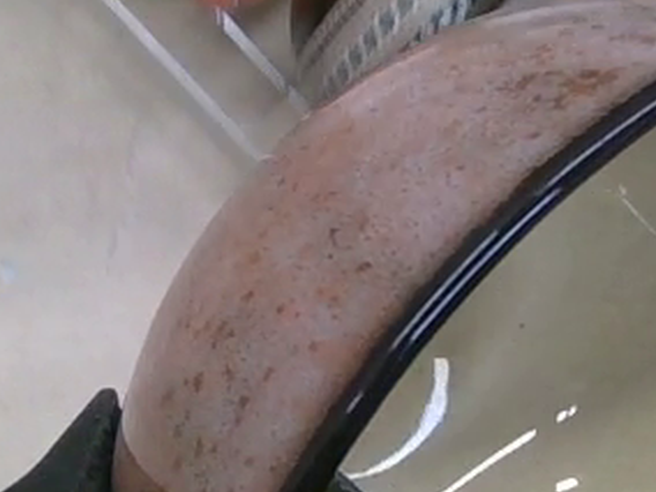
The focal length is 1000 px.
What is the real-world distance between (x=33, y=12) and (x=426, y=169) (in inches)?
14.16

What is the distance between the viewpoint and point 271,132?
1.429 feet

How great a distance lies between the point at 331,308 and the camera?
0.08 meters

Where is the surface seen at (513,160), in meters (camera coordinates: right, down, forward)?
(0.015, -0.007, 0.085)

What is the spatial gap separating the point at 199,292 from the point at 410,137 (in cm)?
2.7

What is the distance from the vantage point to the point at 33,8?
410 millimetres

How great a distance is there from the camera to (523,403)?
17.6 cm

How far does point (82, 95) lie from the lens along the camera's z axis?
0.41m

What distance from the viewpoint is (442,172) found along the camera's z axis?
0.287ft

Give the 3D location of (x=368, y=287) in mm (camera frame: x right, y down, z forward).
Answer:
(3, 3, 83)

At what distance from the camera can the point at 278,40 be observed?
0.44m

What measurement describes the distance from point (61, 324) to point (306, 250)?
1.073 ft

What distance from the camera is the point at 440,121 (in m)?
0.09

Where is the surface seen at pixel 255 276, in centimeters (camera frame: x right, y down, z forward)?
(-0.7, 0.3, 9.4)

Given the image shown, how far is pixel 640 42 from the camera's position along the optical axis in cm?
9.5
